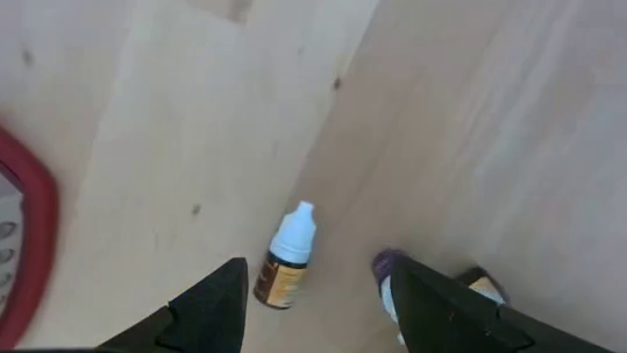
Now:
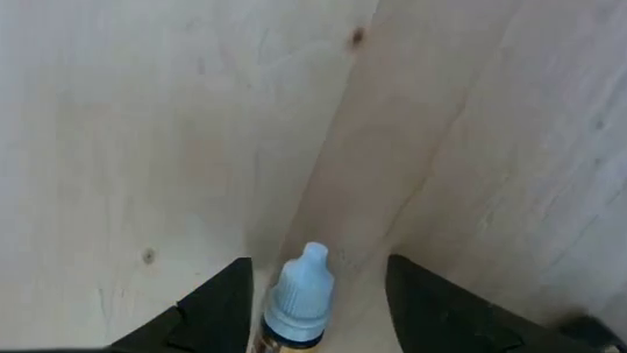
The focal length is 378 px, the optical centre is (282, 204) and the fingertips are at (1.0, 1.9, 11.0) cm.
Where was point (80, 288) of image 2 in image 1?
[145, 230]
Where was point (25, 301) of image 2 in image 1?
[103, 237]
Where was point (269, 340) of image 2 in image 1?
[272, 262]
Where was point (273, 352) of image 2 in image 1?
[274, 270]
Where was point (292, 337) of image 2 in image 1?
[288, 259]
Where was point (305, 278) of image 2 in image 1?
[298, 225]
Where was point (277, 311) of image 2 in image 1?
[279, 243]
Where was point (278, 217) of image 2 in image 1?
[283, 185]
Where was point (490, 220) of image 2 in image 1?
[413, 195]
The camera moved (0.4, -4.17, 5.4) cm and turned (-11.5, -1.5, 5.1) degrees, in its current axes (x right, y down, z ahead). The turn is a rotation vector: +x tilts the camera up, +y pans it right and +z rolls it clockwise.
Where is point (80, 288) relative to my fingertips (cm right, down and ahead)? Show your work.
Match in image 1: (145, 230)
Lens distortion: small
Without the rotation = (145, 230) rotated by (11.5, 1.5, -5.1) degrees = (155, 166)
Shift in y = 166 - 288 = -122 px
Pixels from centre = 166 - 204 = -38 px
Depth = (focal length * move down - pixels from centre * move ahead) / shift = (378 * (-4.17) - (-38) * 5.4) / (-122) = (-1576.26 - (-205.2)) / (-122) = -1371.06 / (-122) = 11.2 cm
Right of the camera = (x - centre x) * depth / focal length = (80 - 282) * 11.2 / 378 = -6.0 cm
Down from the camera = (y - centre y) * depth / focal length = (288 - 204) * 11.2 / 378 = 2.5 cm
Offset = (right, down, depth) - fingertips = (-6.0, 2.5, 11.2) - (1.0, 1.9, 11.0) = (-7.0, 0.6, 0.2) cm
Is that point where the fingertips would close? no
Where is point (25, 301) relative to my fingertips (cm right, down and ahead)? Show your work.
Match in image 1: (103, 237)
Lens distortion: small
Without the rotation = (103, 237) rotated by (11.5, 1.5, -5.1) degrees = (115, 176)
Shift in y = 176 - 301 = -125 px
Pixels from centre = 176 - 204 = -28 px
Depth = (focal length * move down - pixels from centre * move ahead) / shift = (378 * (-4.17) - (-28) * 5.4) / (-125) = (-1576.26 - (-151.2)) / (-125) = -1425.06 / (-125) = 11.4 cm
Right of the camera ~ -7.9 cm
Down from the camera ~ 3.0 cm
Offset = (right, down, depth) - fingertips = (-7.9, 3.0, 11.4) - (1.0, 1.9, 11.0) = (-8.9, 1.1, 0.4) cm
Is that point where the fingertips would close? no
